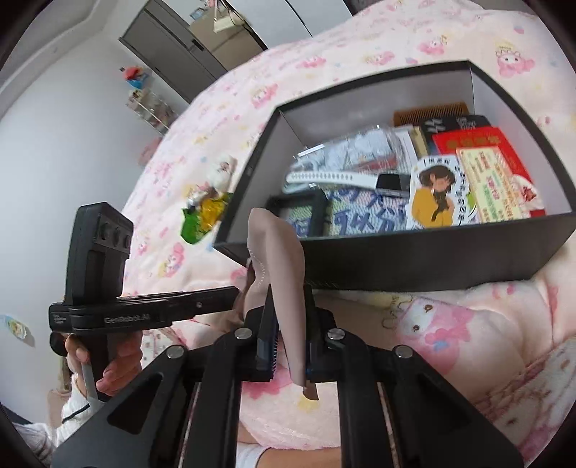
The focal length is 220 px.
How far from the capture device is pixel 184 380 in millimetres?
57

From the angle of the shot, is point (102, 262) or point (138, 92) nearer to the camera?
point (102, 262)

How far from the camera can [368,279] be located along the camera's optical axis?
16.4 cm

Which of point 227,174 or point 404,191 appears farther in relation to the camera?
point 227,174

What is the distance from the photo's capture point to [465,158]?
0.495 ft

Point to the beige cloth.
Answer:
[284,259]

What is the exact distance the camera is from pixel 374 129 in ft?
0.770

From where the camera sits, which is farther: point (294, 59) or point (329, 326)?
point (294, 59)

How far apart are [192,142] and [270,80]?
373 mm

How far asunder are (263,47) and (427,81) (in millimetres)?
1934

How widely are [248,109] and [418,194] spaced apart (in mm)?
510

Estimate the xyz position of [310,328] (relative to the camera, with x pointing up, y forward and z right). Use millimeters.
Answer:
(-37, 83, 10)

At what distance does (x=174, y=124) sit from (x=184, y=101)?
1815 millimetres

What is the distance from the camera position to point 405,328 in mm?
140

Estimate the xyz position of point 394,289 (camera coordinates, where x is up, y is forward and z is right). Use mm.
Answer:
(-46, 168, 91)

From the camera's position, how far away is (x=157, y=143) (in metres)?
1.921

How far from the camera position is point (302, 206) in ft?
0.822

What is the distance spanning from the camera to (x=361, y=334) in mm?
152

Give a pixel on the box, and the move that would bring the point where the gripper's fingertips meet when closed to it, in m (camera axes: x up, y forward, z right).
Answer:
(432, 259), offset (0.021, -0.012, 0.091)
